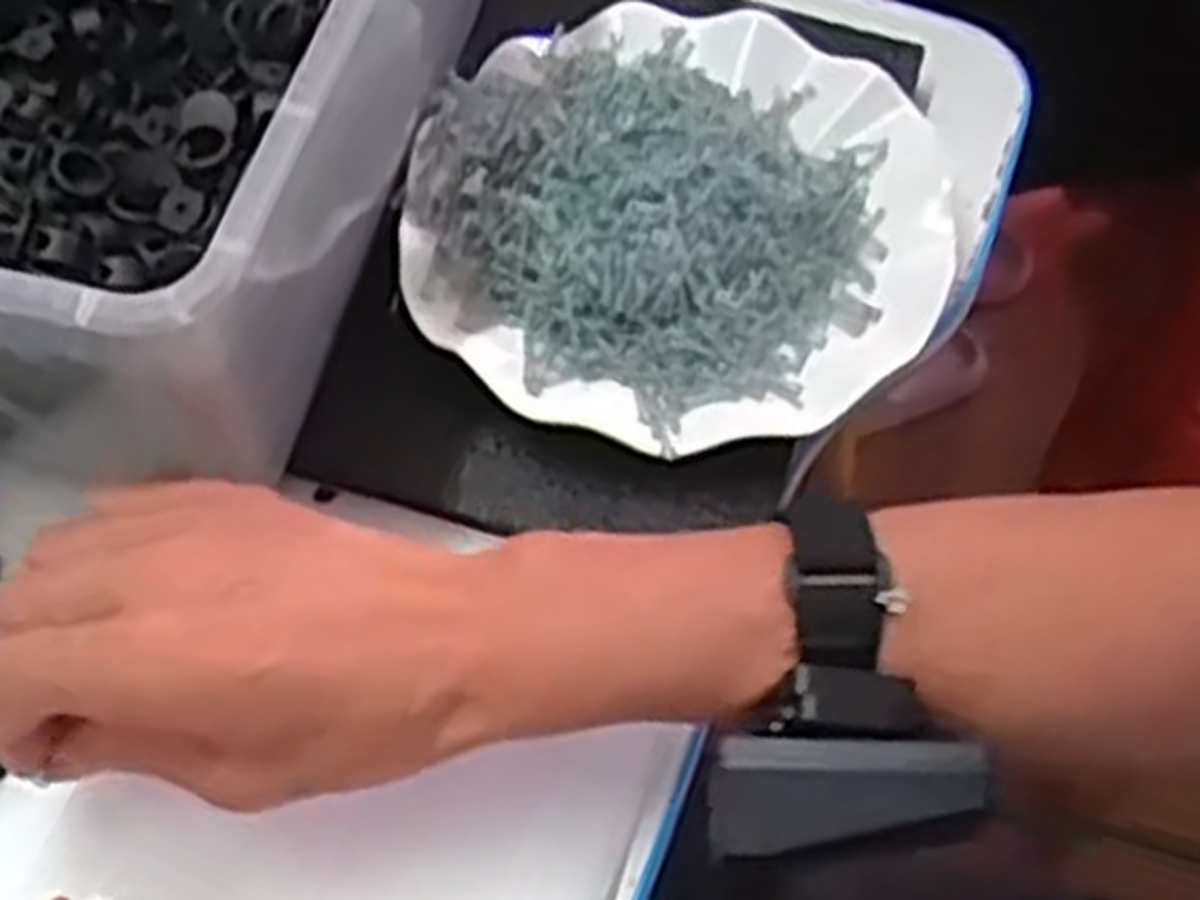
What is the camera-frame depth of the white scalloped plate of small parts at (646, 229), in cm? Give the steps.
Edge pixels: (397, 229), (960, 229)
Actual size across the line of sight: about 19.3 cm
Size in the image = 960 - 397 = 563 px
Focal length: about 1560 px
Depth = focal length * actual size / size in the image = 1560 * 19.3 / 563 = 53.5 cm
